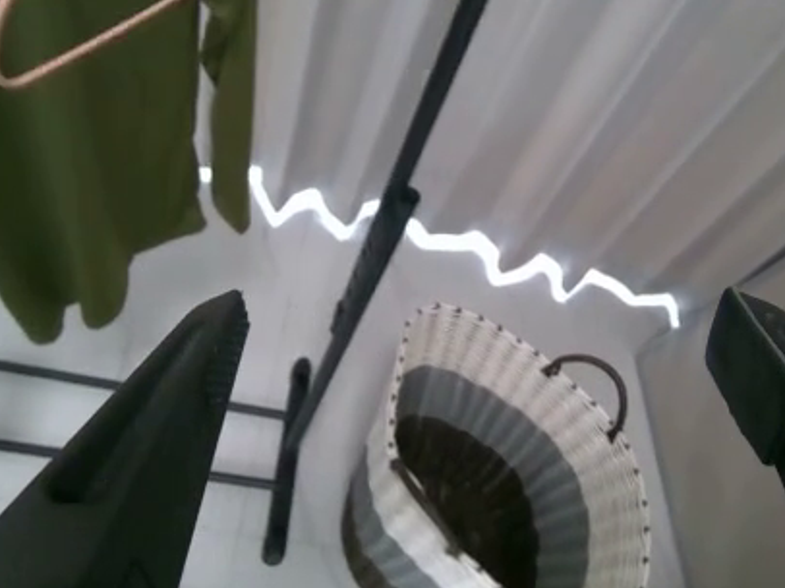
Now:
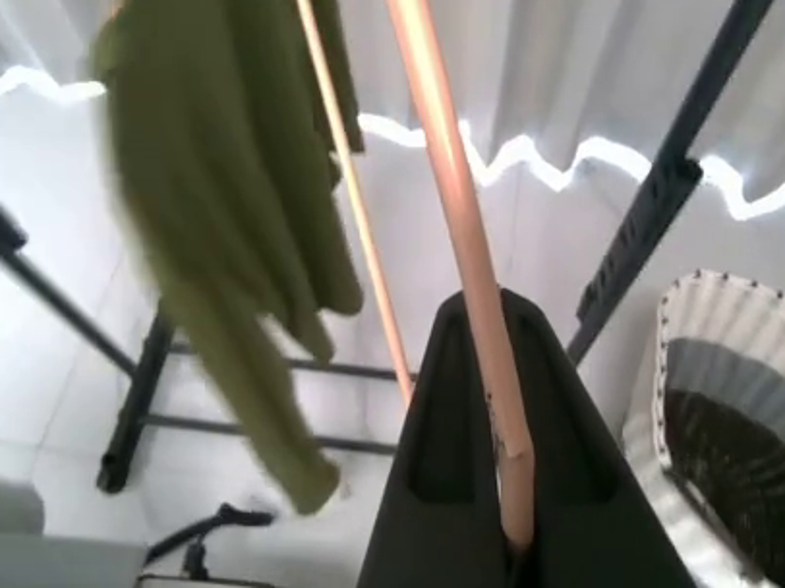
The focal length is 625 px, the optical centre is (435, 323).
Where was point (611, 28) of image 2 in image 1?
[391, 103]
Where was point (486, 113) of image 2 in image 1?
[278, 160]
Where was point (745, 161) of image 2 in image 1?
[500, 237]
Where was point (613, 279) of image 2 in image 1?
[357, 290]
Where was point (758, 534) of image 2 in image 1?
[486, 547]
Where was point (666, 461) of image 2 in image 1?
[393, 454]
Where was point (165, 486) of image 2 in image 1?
out of view
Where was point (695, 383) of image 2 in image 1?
[437, 410]
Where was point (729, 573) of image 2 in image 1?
[440, 554]
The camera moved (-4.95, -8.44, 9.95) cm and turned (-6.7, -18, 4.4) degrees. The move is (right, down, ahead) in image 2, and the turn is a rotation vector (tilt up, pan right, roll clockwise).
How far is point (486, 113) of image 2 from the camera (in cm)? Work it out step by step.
In image 1: (278, 160)
Lens distortion: small
Corrected for the turn = (278, 160) rotated by (6.7, 18, -4.4) degrees = (461, 91)
Shift in x = 461 − 486 = -25 px
Pixels from centre = 461 − 435 = 26 px
Depth = (focal length × move right − pixels from centre × move ahead) ÷ shift = (625 × (-4.95) − 26 × 9.95) ÷ (-25) = (-3093.75 − 258.7) ÷ (-25) = -3352.45 ÷ (-25) = 134.1 cm
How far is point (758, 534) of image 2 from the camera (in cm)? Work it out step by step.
In image 1: (486, 547)
Lens distortion: small
Corrected for the turn = (486, 547) rotated by (6.7, 18, -4.4) degrees = (706, 469)
Shift in y = 469 − 534 = -65 px
Pixels from centre = 469 − 323 = 146 px
Depth = (focal length × move down − pixels from centre × move ahead) ÷ shift = (625 × (-8.44) − 146 × 9.95) ÷ (-65) = (-5275 − 1452.7) ÷ (-65) = -6727.7 ÷ (-65) = 103.5 cm
